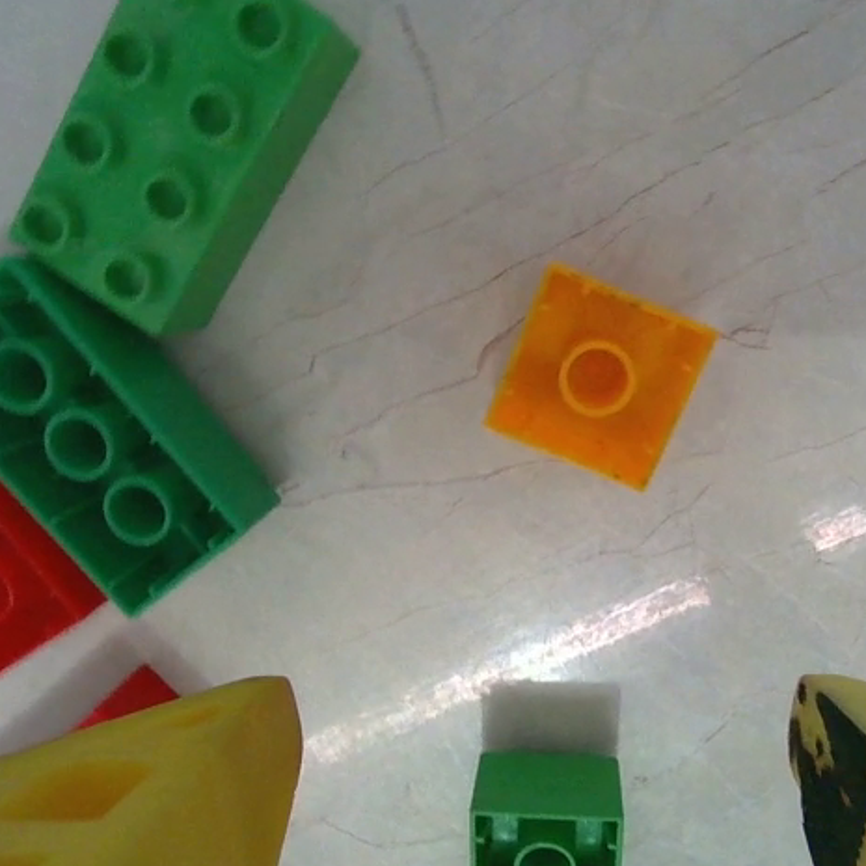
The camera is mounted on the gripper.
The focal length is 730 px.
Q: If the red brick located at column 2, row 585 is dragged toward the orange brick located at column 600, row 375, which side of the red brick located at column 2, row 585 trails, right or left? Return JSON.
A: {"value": "left"}
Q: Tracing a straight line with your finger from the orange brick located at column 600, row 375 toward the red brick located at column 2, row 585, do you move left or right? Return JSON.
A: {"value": "left"}
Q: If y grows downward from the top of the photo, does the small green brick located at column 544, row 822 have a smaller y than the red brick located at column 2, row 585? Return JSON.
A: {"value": "no"}
